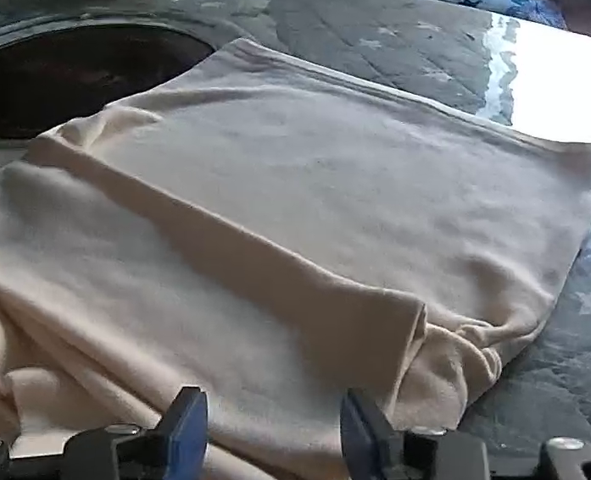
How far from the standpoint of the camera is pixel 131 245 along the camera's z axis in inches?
10.09

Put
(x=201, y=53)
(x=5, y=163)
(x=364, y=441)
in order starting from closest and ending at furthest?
(x=364, y=441)
(x=5, y=163)
(x=201, y=53)

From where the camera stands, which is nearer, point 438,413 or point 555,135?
point 438,413

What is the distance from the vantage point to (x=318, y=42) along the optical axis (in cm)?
50.7

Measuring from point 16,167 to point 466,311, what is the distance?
0.22 meters

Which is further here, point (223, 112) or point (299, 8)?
point (299, 8)

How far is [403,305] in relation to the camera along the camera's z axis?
8.29 inches

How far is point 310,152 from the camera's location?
345 millimetres

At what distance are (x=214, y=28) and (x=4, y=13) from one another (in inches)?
9.78

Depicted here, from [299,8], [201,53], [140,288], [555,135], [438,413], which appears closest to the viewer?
[438,413]

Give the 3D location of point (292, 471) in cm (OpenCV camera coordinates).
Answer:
(0.0, 6.7, 17.3)

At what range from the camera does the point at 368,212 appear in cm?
30.1

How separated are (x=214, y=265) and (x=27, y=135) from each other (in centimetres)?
20.6

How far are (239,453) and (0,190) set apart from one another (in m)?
0.18

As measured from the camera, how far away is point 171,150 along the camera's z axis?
0.34 metres

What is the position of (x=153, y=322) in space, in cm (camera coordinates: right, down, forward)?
(-5.2, 3.0, 22.3)

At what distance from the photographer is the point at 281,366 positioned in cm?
21.1

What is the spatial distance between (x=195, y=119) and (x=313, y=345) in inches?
7.94

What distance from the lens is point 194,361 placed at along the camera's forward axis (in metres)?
0.21

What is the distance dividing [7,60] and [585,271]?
0.47 metres

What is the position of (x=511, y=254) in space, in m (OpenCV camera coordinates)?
(0.099, 0.006, 0.278)

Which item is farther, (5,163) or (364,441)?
(5,163)

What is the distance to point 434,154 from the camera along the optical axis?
0.35 meters
